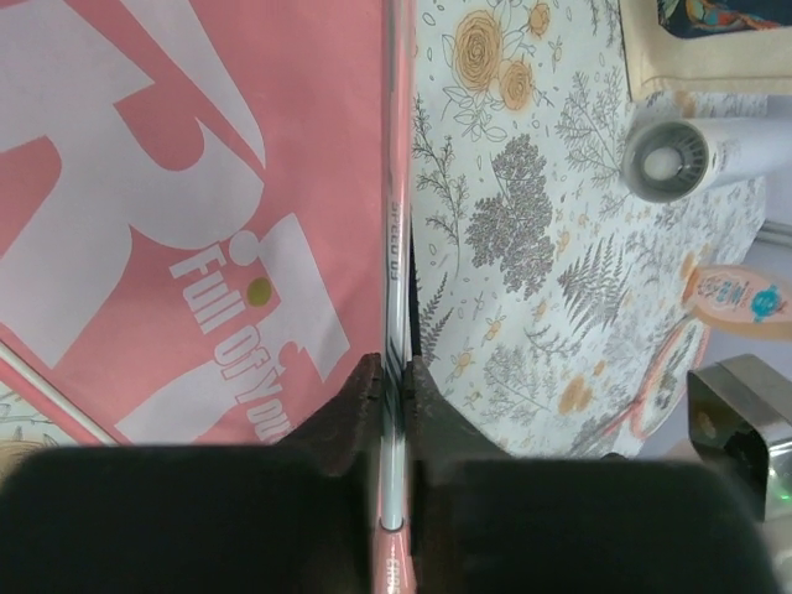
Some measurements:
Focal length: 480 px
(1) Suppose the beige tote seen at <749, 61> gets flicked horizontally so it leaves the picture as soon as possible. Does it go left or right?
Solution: right
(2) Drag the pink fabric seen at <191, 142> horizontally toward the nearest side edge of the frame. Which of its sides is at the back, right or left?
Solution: right
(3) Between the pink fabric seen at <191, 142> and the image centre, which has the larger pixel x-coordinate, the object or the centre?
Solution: the centre
